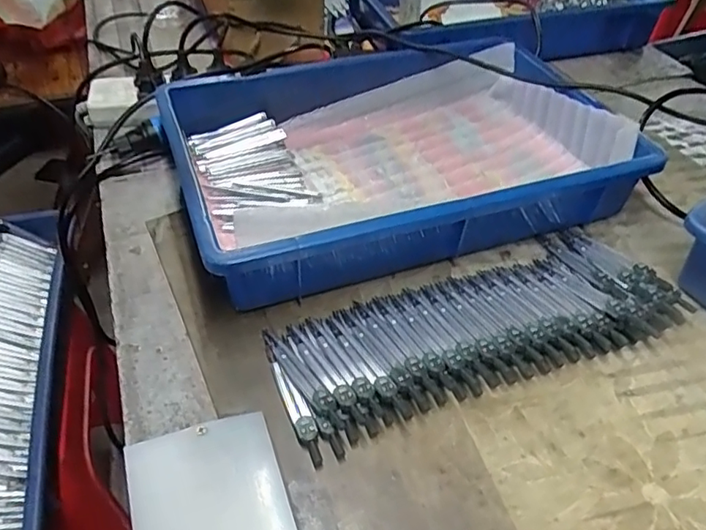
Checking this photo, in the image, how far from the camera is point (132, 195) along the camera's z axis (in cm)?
56.7

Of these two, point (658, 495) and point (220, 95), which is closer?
point (658, 495)

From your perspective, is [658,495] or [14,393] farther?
[14,393]

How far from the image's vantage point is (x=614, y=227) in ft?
1.84

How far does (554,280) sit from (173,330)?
32.3 cm

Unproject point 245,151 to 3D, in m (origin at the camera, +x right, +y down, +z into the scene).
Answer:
(-0.112, -0.117, 0.593)

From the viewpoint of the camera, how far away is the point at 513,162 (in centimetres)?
60.9

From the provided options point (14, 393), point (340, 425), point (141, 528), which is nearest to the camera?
point (141, 528)

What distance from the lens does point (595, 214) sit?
1.800 feet

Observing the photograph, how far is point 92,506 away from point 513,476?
0.46 meters

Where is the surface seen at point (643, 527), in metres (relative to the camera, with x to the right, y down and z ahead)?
(0.183, 0.166, 0.361)

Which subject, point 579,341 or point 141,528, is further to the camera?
point 579,341

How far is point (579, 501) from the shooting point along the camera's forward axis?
1.219 ft

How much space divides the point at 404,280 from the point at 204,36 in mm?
381

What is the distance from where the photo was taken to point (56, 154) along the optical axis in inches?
53.59

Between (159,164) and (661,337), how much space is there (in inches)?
19.87

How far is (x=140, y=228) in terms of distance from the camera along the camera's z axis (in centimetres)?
53.6

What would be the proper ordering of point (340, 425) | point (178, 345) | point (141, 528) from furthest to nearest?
point (178, 345), point (340, 425), point (141, 528)

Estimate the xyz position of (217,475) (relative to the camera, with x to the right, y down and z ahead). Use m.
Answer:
(-0.087, 0.134, 0.365)

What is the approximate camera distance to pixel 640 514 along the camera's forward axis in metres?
0.37

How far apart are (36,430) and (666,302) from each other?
1.885ft

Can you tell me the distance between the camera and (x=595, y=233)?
55.5 centimetres

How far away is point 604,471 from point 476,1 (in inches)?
28.35
